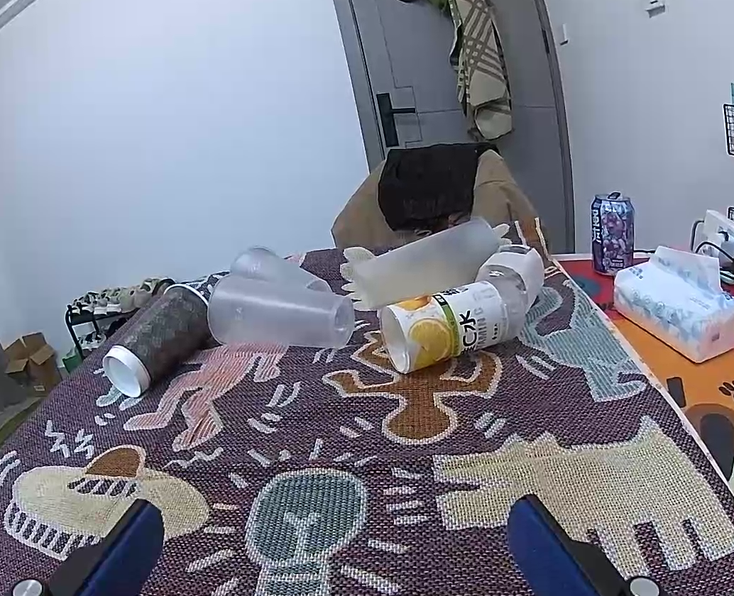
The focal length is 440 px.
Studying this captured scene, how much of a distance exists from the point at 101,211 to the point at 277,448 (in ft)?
7.035

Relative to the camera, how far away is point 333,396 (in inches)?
15.24

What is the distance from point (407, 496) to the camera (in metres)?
0.263

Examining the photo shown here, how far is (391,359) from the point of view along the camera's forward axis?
423 millimetres

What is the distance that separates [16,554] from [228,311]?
0.349 meters

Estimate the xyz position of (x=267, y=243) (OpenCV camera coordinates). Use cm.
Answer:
(-45.9, -26.1, 200.0)

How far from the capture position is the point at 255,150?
184.8 cm

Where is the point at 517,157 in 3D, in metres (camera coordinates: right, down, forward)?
(0.665, -0.641, 1.790)

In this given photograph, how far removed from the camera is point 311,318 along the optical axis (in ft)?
1.530

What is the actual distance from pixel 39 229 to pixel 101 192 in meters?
0.518

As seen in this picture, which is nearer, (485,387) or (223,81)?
(485,387)

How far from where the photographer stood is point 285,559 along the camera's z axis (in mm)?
225

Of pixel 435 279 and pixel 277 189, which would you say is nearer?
pixel 435 279

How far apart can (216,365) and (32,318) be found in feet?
8.430

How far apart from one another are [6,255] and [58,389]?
2.439 m

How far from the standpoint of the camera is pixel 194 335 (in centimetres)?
50.5

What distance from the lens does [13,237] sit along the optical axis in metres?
1.972

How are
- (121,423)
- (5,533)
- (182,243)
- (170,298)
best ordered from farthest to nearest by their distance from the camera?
1. (182,243)
2. (170,298)
3. (121,423)
4. (5,533)

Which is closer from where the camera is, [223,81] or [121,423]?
[121,423]

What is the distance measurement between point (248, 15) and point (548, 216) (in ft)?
5.301

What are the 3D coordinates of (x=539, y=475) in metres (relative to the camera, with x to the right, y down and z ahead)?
(0.117, 0.112, 0.255)

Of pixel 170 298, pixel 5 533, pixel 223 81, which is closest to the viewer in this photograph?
pixel 5 533

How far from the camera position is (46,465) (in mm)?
333
